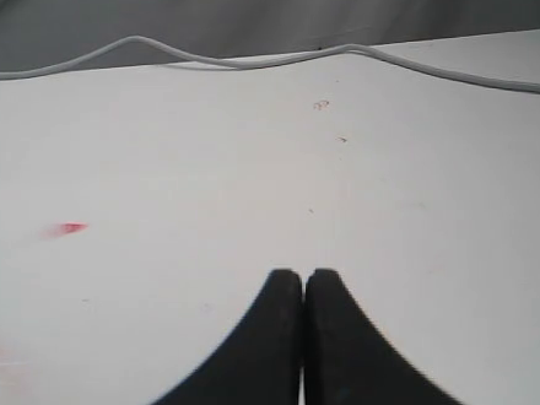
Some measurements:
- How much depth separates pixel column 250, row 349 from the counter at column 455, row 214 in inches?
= 13
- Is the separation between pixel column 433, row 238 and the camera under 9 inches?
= no
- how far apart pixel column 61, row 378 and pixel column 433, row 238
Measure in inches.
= 9
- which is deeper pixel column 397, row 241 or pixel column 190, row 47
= pixel column 190, row 47
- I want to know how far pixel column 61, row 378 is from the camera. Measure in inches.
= 13
